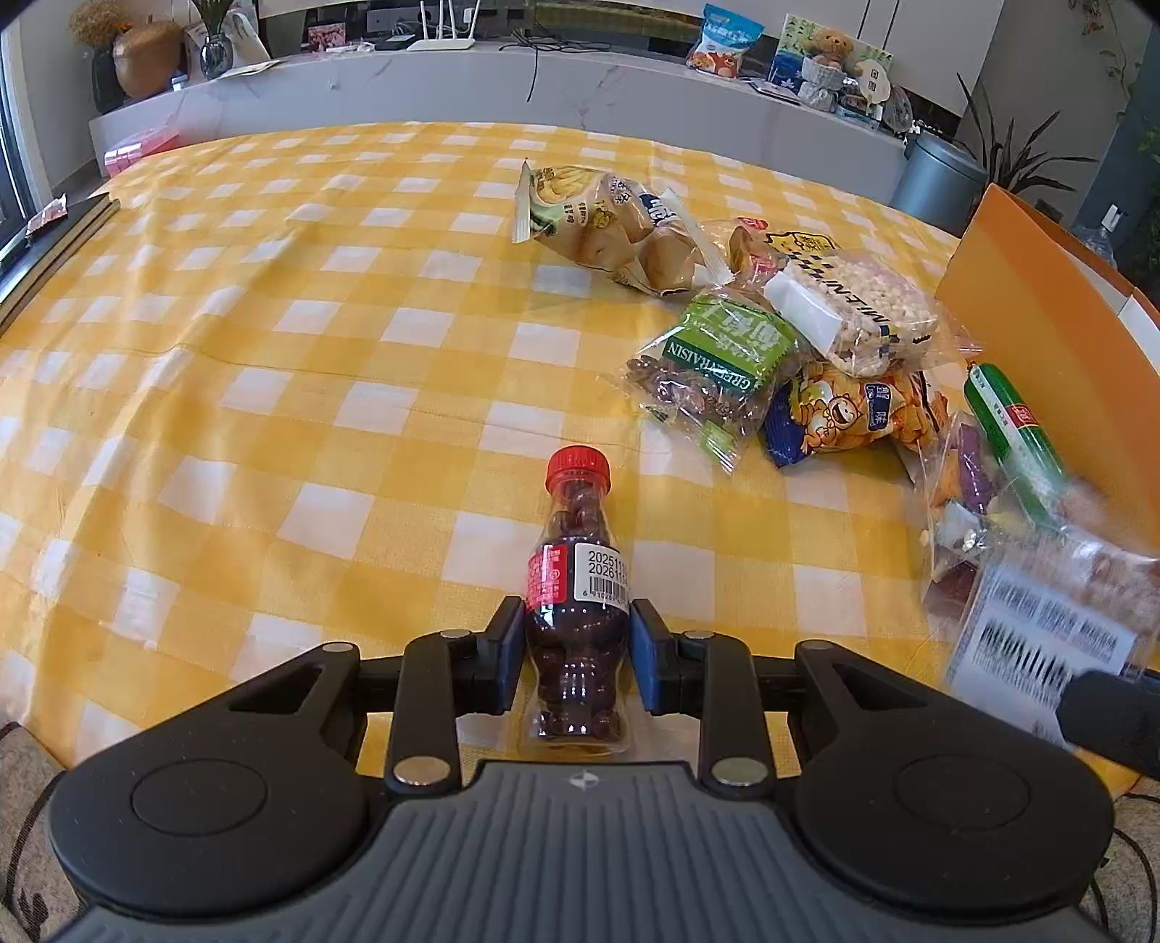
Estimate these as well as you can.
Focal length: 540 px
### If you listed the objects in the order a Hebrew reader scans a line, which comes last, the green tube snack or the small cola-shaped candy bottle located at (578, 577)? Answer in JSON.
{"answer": "the small cola-shaped candy bottle"}

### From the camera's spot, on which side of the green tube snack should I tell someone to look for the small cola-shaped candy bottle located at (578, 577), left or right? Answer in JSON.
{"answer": "left"}

